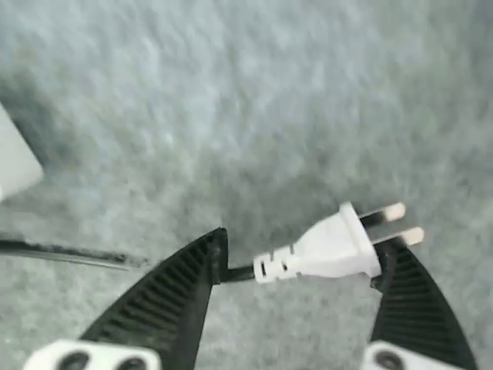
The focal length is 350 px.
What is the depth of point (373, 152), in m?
0.113
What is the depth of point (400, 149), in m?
0.112
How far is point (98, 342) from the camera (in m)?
0.077
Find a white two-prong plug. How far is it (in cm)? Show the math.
Position in the image: (336, 248)
Endpoints: (336, 213), (339, 276)
Size in pixels = √((339 − 336)² + (276 − 213)²) = 63 px
Actual size ≈ 2.1 cm
Distance from the camera = focal length × actual size / size in pixels = 350 × 2.1 / 63 = 11.7 cm
